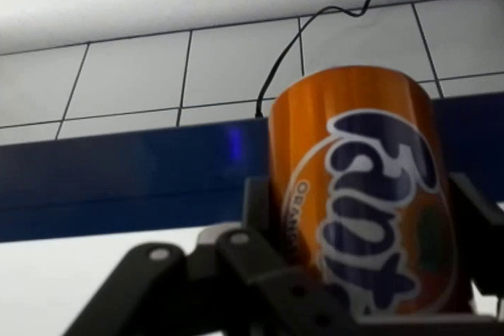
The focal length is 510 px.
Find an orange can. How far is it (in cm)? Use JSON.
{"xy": [364, 181], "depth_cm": 13.6}
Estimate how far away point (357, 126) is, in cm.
14.5
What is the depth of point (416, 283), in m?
0.12
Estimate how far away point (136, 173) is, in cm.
29.5
